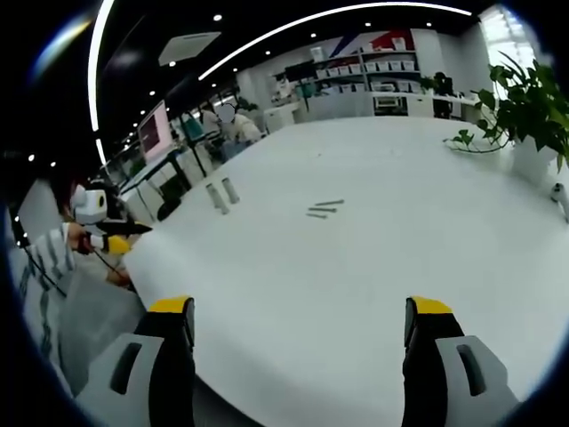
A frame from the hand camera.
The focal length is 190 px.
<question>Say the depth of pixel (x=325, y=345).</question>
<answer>15.7 centimeters.</answer>
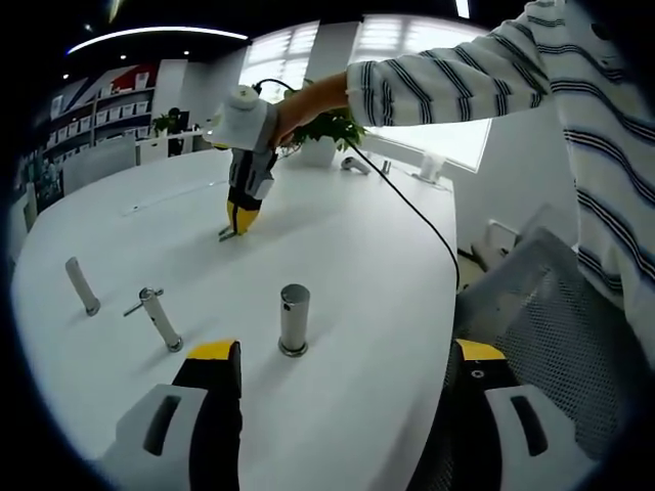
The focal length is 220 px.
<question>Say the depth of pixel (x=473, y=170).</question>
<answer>188.3 centimeters.</answer>
